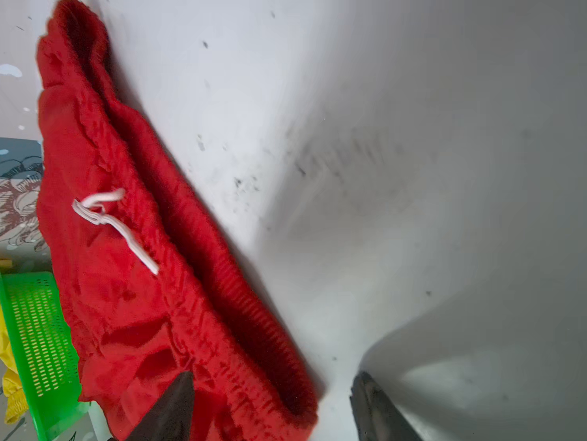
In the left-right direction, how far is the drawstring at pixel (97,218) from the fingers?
That's 12 cm left.
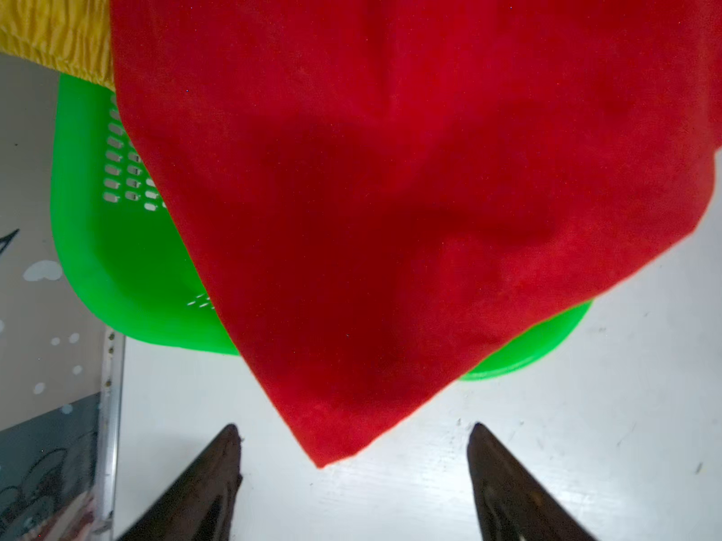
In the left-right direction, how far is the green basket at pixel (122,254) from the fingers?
That's 12 cm left.
